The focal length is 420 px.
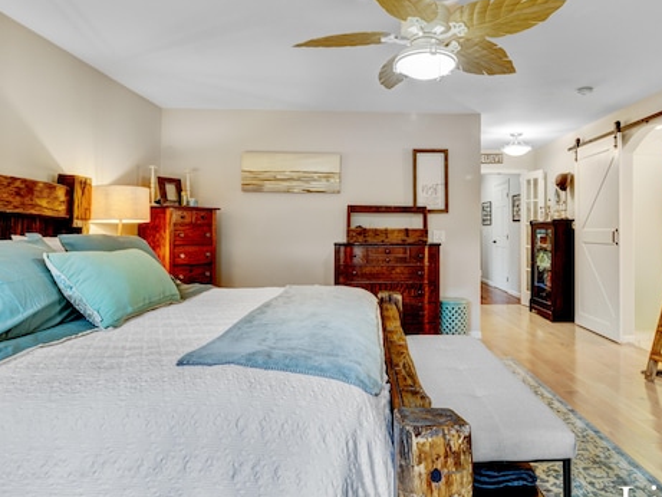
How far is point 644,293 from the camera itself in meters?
4.24

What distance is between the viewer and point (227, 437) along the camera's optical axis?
101 centimetres

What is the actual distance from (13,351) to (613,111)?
16.5ft

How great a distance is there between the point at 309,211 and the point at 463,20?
2961mm

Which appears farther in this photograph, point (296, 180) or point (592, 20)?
point (296, 180)

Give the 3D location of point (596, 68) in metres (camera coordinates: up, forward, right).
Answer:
(1.38, 3.01, 2.03)

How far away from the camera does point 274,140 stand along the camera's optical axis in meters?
4.54

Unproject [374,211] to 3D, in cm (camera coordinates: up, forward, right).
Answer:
(39, 442, 47)

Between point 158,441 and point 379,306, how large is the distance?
1693mm

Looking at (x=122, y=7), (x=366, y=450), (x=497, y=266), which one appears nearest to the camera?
(x=366, y=450)

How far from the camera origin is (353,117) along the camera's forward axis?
14.6 ft

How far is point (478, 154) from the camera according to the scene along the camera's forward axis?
4.37 metres

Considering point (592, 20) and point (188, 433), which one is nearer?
point (188, 433)

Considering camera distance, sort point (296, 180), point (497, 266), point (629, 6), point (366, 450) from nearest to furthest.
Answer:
point (366, 450), point (629, 6), point (296, 180), point (497, 266)

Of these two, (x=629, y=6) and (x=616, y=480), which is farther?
(x=629, y=6)

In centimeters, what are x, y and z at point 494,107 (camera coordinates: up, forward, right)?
(142, 406, 164)

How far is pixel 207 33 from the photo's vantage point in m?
2.79

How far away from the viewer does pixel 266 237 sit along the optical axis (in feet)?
15.0

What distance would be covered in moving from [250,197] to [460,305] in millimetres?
2451

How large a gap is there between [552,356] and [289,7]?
3465mm

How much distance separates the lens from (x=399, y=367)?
1416mm

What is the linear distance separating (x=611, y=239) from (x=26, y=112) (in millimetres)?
5106

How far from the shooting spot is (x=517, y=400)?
1.52 meters
